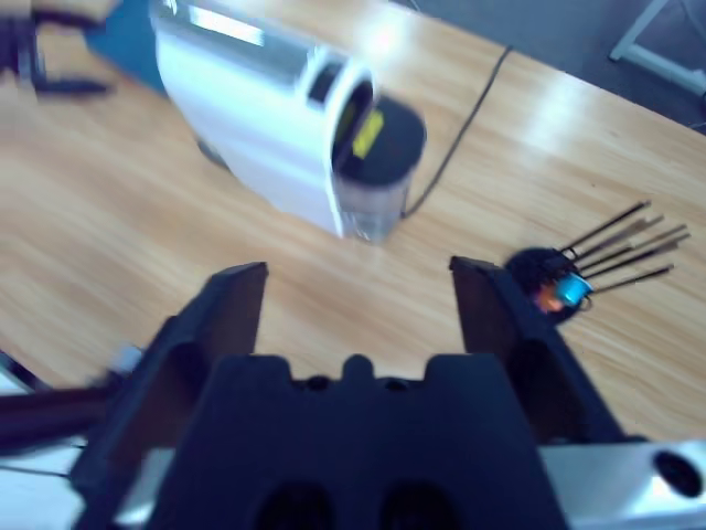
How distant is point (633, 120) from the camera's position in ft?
1.655

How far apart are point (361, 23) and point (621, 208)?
0.513 m

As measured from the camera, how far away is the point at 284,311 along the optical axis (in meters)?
0.459

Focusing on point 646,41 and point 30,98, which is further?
point 646,41

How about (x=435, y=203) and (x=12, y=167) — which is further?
(x=12, y=167)

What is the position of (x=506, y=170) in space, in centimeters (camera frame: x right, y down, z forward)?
(21.9, -16.4, 49.3)

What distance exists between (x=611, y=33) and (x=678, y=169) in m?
1.538

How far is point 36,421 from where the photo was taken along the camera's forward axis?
0.940ft

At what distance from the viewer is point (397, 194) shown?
1.108ft

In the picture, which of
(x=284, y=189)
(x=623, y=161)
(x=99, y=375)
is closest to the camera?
(x=284, y=189)

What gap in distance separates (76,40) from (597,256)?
94.8cm

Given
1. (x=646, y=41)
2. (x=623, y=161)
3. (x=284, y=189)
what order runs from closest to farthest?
(x=284, y=189), (x=623, y=161), (x=646, y=41)

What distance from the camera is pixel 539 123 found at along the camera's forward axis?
0.508 m

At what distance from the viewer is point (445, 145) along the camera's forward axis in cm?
50.5

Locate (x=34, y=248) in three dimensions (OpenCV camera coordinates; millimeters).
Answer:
(-501, -47, 489)

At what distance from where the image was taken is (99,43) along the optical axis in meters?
0.561

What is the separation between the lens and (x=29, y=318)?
46.8 cm

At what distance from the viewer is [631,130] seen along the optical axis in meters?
0.501

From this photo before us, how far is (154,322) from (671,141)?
0.822 metres

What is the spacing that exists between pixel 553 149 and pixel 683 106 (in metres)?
1.538

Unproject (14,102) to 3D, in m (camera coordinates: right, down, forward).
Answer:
(-0.614, -0.314, 0.546)

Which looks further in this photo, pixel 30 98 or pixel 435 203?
pixel 30 98

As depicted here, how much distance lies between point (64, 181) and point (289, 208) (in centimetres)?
37.7
